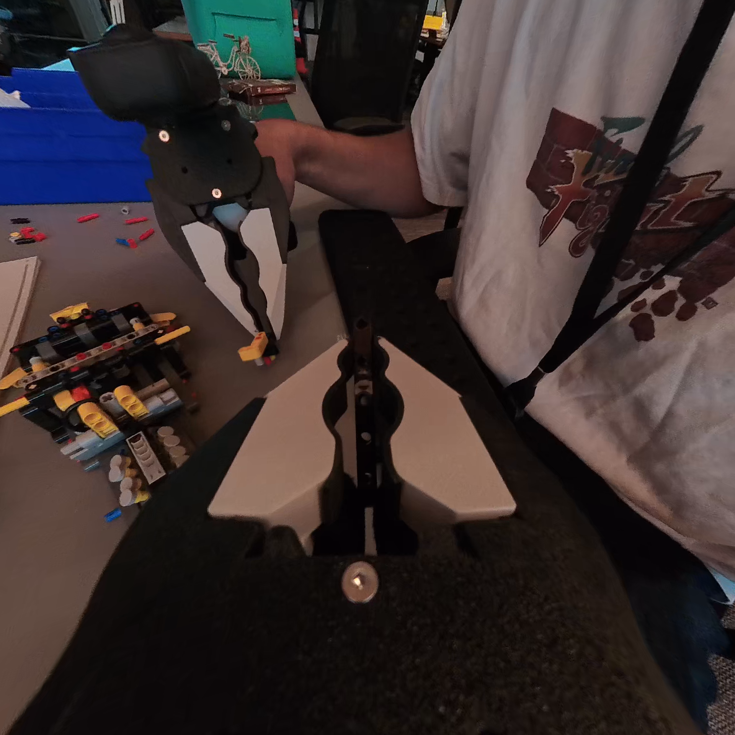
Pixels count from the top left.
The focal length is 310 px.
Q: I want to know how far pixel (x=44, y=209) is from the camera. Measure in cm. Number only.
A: 39.5
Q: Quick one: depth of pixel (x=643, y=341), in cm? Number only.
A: 19.3
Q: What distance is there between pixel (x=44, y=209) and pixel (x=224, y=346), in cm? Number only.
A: 36.3
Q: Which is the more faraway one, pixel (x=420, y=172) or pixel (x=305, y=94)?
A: pixel (x=305, y=94)
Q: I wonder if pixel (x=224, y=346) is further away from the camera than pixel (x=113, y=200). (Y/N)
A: N
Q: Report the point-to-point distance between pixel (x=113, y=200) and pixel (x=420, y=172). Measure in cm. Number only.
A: 41.0
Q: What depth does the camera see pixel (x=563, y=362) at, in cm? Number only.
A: 24.1
